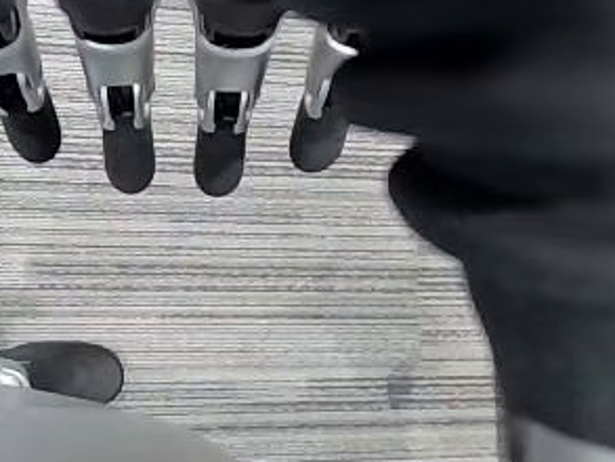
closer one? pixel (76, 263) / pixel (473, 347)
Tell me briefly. Pixel (76, 263) is nearer the lens.
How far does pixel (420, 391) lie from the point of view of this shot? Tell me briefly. Roughly 67.6 centimetres from the viewpoint.
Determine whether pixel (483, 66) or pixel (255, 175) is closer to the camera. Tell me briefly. It looks like pixel (483, 66) is nearer.
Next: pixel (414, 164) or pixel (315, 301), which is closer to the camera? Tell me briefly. Pixel (414, 164) is closer.
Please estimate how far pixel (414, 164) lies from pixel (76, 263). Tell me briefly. I'd say 53.4 centimetres.
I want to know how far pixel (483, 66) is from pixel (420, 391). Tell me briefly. 64.7 centimetres or so.
